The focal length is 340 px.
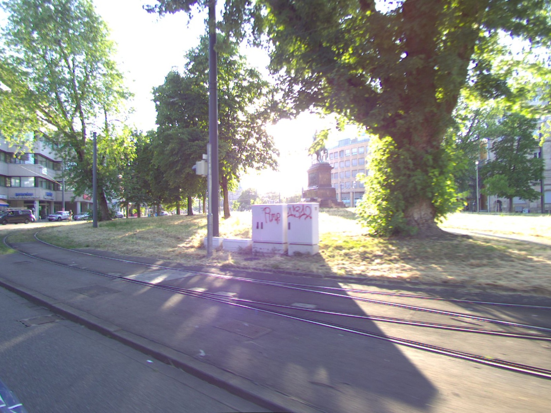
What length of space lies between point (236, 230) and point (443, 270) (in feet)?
32.8

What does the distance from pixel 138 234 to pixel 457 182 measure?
13103 mm

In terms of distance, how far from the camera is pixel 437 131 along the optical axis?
9757 mm

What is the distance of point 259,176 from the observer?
94.6 feet

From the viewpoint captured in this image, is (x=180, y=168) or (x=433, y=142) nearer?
(x=433, y=142)

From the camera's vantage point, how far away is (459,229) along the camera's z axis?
1432cm

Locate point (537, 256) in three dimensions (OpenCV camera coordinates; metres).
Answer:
(5.47, 1.02, 7.46)

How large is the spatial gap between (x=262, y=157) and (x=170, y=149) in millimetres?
7162

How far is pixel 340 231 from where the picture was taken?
12.9m

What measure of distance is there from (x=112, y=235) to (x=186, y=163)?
28.8ft

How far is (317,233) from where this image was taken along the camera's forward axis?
363 inches

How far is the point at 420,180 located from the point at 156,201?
45.6 metres

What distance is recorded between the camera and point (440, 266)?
703cm

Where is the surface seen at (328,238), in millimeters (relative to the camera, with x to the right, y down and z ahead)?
(1637, 969, 10725)

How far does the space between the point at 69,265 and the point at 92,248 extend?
4564 millimetres

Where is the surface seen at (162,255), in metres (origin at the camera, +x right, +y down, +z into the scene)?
(-3.52, 1.48, 10.53)

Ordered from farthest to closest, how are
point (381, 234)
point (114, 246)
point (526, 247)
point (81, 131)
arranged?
1. point (81, 131)
2. point (114, 246)
3. point (381, 234)
4. point (526, 247)

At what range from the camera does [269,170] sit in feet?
94.4

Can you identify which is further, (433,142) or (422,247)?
(433,142)

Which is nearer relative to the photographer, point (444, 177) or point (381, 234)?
point (444, 177)

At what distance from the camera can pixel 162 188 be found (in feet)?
111

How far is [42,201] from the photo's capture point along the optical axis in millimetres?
60503

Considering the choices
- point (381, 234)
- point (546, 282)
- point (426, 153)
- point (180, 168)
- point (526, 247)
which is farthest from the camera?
point (180, 168)
